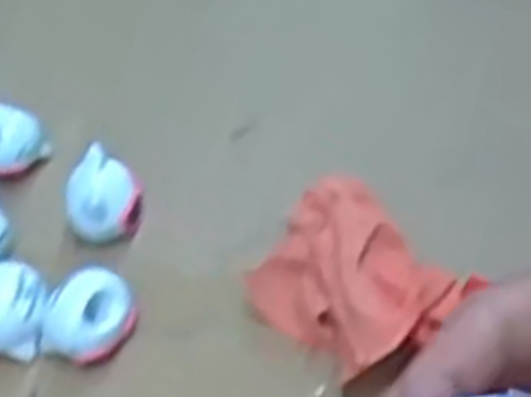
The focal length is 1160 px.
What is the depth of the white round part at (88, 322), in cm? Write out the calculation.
Edge pixels: (90, 266), (89, 364)
Actual span ≈ 2.8 cm
Span in the image = √((90 - 89)² + (364 - 266)²) = 98 px
Distance from the camera = focal length × actual span / span in the image = 1160 × 2.8 / 98 = 33.1 cm
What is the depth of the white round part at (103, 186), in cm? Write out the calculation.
Edge pixels: (99, 142), (99, 244)
Actual span ≈ 3.1 cm
Span in the image = 244 - 142 = 102 px
Distance from the camera = focal length × actual span / span in the image = 1160 × 3.1 / 102 = 35.3 cm
